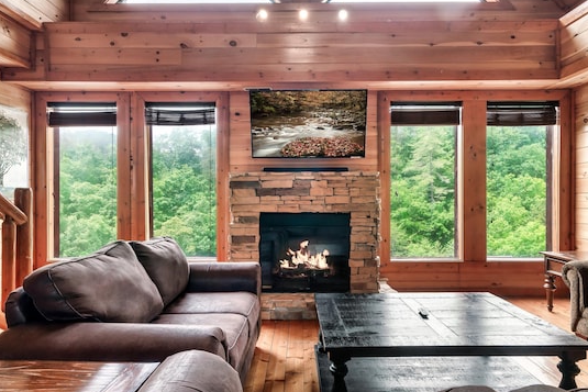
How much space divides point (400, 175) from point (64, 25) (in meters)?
3.75

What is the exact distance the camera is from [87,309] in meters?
1.62

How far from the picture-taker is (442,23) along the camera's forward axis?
377cm

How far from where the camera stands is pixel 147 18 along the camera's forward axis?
4209mm

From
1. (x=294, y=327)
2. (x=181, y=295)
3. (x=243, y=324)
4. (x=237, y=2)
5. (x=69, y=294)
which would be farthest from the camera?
(x=237, y=2)

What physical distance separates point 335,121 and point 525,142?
2223 mm

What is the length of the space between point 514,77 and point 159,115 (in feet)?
12.3

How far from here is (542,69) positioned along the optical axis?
12.3 feet

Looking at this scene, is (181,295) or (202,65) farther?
(202,65)

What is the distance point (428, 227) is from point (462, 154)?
914 mm

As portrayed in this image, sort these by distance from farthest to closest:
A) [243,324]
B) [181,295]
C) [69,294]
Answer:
[181,295]
[243,324]
[69,294]

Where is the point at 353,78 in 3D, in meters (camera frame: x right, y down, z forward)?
(0.59, -1.16, 3.81)

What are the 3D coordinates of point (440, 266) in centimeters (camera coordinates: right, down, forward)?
(165, 79, 426)

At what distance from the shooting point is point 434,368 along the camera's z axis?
2.21 meters

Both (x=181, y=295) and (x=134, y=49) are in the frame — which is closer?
(x=181, y=295)

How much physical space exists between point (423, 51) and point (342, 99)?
3.01 feet

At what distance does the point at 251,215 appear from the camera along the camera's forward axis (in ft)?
12.8

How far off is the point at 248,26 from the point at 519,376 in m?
3.61

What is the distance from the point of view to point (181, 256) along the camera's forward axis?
2.74 m

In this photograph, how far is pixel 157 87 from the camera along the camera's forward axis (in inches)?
162

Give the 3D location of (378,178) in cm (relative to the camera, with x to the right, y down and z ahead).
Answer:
(87, -18, 390)

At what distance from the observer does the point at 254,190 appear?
3906 millimetres

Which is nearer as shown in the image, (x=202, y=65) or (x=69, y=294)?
(x=69, y=294)
